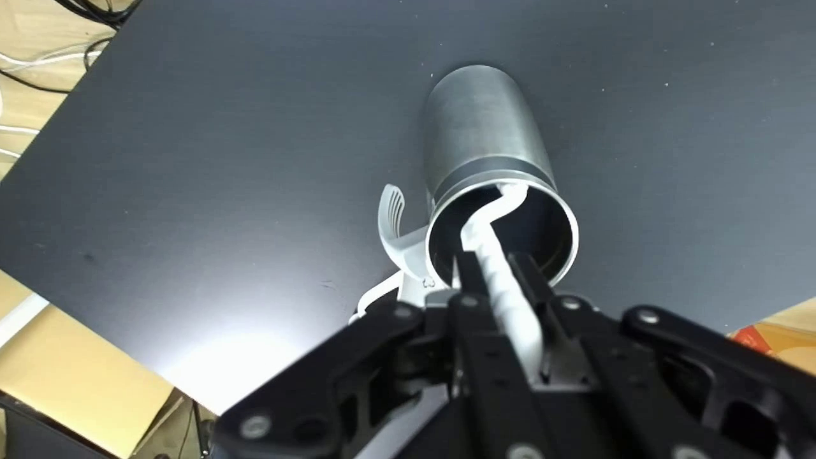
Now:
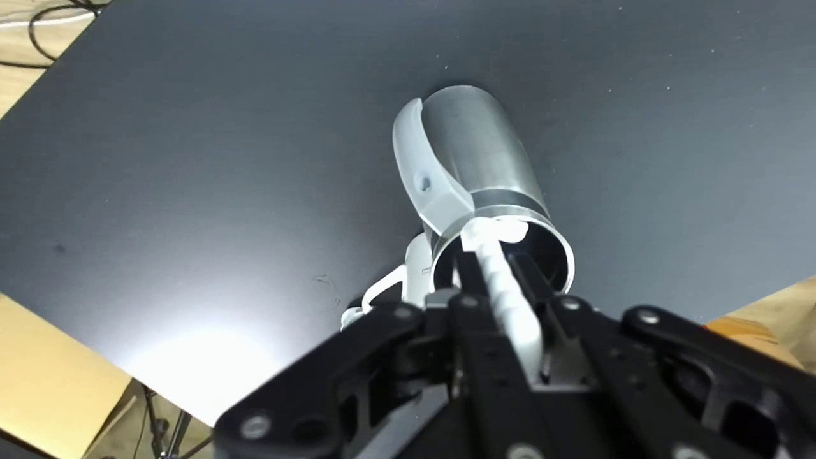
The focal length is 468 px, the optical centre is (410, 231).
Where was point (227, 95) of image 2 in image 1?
[227, 110]
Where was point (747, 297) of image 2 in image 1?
[779, 303]
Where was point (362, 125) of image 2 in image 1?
[355, 133]
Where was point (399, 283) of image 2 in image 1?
[397, 288]
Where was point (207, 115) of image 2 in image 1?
[210, 129]
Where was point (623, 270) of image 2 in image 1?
[636, 275]
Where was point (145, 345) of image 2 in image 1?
[168, 348]
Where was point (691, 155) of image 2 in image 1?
[701, 152]
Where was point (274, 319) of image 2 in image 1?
[285, 324]
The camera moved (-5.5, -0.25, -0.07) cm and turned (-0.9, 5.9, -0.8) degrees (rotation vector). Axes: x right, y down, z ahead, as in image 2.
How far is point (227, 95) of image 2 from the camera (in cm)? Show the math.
Same point in image 1: (227, 110)
Lens distortion: small
Without the rotation = (227, 110) rotated by (0.9, -5.9, 0.8) degrees = (170, 93)
Disparity in x = 170 - 227 = -57 px
Pixels from centre = 170 - 410 = -240 px
Depth = (focal length · move right - pixels from centre · move ahead) / disparity = (468 · (-5.5) - (-240) · (-0.07)) / (-57) = (-2574 - 16.8) / (-57) = -2590.8 / (-57) = 45.5 cm
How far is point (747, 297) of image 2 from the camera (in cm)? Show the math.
Same point in image 1: (779, 303)
Lens distortion: small
Without the rotation = (779, 303) rotated by (0.9, -5.9, 0.8) degrees = (705, 295)
Disparity in x = 705 - 747 = -42 px
Pixels from centre = 705 - 410 = 295 px
Depth = (focal length · move right - pixels from centre · move ahead) / disparity = (468 · (-5.5) - 295 · (-0.07)) / (-42) = (-2574 - (-20.65)) / (-42) = -2553.35 / (-42) = 60.8 cm
